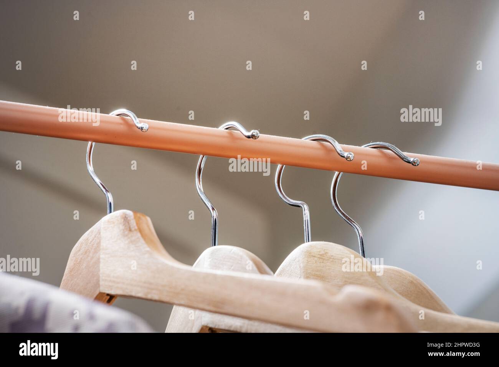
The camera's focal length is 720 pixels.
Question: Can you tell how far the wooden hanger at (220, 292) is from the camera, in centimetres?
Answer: 32.5 cm

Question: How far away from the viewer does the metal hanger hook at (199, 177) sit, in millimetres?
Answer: 483 mm

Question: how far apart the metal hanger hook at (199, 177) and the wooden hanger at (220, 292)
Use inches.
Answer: 6.6 in

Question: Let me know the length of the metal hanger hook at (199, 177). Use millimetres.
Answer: 80 mm

